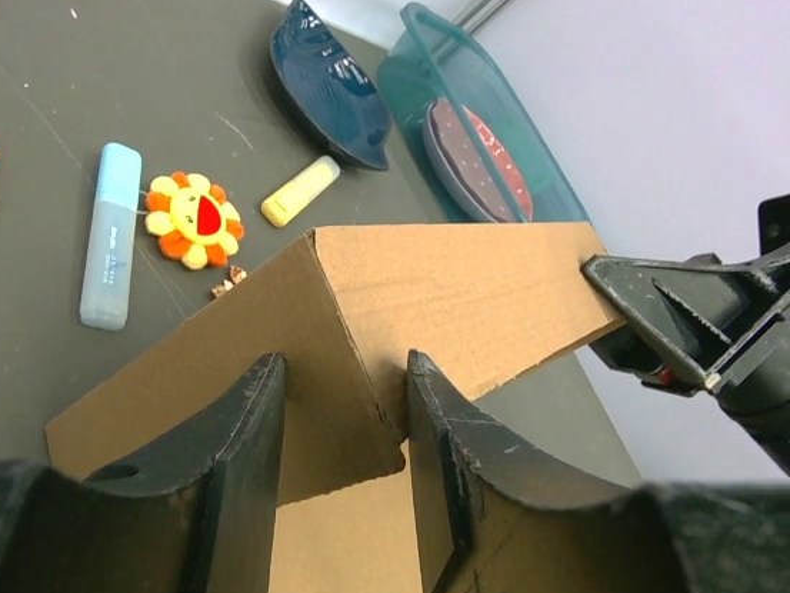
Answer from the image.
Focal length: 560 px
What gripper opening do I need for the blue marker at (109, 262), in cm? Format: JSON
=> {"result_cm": 2}
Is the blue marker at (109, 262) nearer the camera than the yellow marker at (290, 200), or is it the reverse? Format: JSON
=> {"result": "blue marker"}
